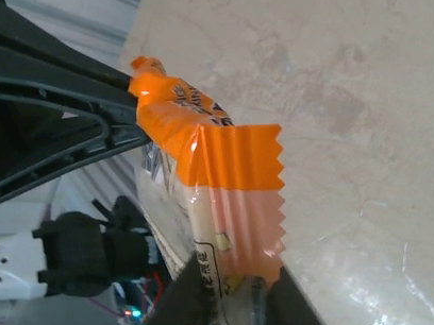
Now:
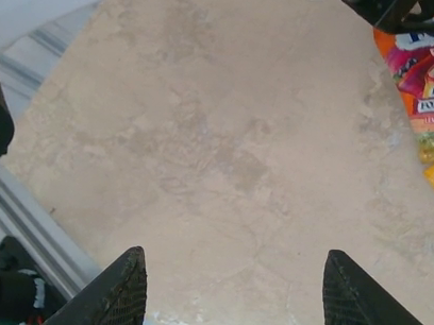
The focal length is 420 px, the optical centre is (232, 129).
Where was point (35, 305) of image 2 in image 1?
[150, 261]
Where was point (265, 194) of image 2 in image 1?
[365, 137]
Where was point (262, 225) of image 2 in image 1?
[364, 174]
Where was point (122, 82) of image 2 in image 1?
[197, 25]
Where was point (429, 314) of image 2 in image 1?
out of view
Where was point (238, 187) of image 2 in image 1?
[333, 130]
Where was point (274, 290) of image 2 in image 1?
[386, 250]
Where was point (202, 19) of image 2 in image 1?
out of view
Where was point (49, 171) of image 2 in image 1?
hidden
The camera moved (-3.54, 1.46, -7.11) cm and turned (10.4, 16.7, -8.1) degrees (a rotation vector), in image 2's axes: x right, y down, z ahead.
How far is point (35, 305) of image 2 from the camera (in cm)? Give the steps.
In image 1: (150, 261)
Lens distortion: small
Corrected for the turn = (150, 261) rotated by (-10.4, -16.7, 8.1) degrees = (-31, 348)
Disparity in x = -31 - 35 = -66 px
Pixels from centre = -31 - 232 = -263 px
Depth = (focal length · move right - pixels from centre · move ahead) / disparity = (420 · (-3.54) - (-263) · (-7.11)) / (-66) = (-1486.8 - 1869.93) / (-66) = -3356.73 / (-66) = 50.9 cm
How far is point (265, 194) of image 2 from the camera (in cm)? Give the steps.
In image 1: (365, 137)
Lens distortion: small
Corrected for the turn = (365, 137) rotated by (-10.4, -16.7, 8.1) degrees = (232, 222)
Disparity in x = 232 - 265 = -33 px
Pixels from centre = 232 - 232 = 0 px
Depth = (focal length · move right - pixels from centre · move ahead) / disparity = (420 · (-3.54) - 0 · (-7.11)) / (-33) = (-1486.8 - 0) / (-33) = -1486.8 / (-33) = 45.1 cm
